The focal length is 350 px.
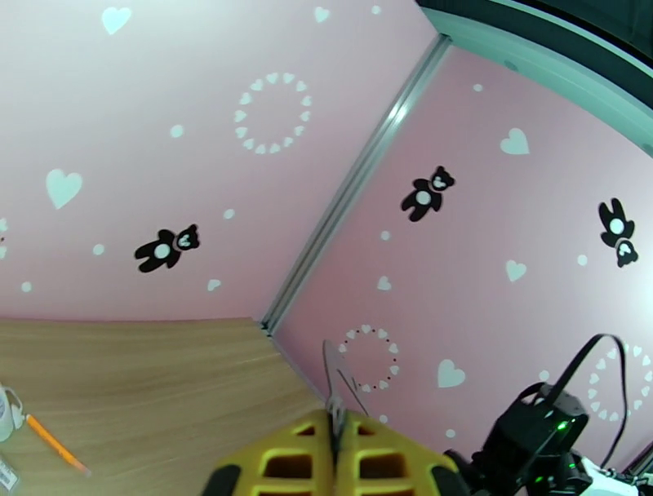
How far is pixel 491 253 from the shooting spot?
0.69 m

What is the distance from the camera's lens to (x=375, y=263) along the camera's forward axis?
0.84 meters

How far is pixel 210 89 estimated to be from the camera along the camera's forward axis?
1.648 feet

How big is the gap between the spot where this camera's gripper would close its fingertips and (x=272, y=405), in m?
0.66

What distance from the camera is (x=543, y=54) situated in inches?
21.31

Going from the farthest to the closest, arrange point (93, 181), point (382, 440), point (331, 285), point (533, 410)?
point (331, 285)
point (93, 181)
point (533, 410)
point (382, 440)

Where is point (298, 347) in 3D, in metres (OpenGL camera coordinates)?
(-0.101, -0.254, -0.936)

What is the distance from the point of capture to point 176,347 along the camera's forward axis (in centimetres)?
65.6

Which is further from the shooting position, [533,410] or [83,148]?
[83,148]

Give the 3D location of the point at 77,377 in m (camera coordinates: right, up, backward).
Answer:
(-0.442, -0.208, -0.423)

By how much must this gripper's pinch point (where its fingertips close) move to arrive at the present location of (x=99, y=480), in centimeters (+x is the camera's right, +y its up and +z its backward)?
(-33.5, -26.9, -20.9)

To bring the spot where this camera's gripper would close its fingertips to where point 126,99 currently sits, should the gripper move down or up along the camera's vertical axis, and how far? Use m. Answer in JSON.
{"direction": "up", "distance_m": 0.289}

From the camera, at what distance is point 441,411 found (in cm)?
69.9

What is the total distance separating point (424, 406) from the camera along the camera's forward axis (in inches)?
28.50

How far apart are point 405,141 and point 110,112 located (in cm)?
68.7

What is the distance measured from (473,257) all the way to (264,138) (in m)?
0.51

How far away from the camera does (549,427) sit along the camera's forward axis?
6.79 inches

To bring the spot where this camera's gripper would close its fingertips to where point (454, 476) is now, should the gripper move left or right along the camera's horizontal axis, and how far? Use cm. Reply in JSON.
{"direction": "right", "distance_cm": 2.3}

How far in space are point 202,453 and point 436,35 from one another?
44.77 inches

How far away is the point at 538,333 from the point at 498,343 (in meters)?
0.09

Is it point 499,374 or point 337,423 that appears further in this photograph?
point 499,374

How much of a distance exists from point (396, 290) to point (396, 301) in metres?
0.03

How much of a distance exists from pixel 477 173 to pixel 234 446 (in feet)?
2.50

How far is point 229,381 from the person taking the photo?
0.67 metres

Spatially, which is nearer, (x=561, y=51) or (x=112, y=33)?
(x=112, y=33)

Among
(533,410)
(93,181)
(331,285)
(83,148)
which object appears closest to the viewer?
(533,410)

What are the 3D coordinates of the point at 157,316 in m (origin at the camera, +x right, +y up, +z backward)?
(-0.401, -0.138, -0.691)
